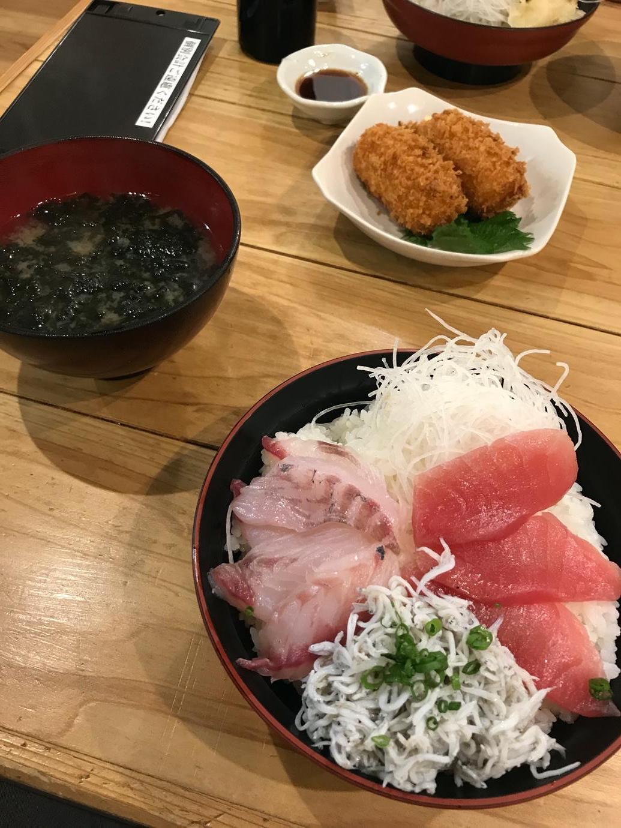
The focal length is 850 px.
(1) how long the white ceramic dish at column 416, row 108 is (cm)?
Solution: Around 14.7 cm long.
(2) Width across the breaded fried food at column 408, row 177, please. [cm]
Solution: Probably around 4.2 cm.
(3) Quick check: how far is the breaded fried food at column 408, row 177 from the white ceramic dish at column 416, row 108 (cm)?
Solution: Approximately 8.1 cm.
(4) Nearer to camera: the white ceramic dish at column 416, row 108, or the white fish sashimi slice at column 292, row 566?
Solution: The white fish sashimi slice sits closer.
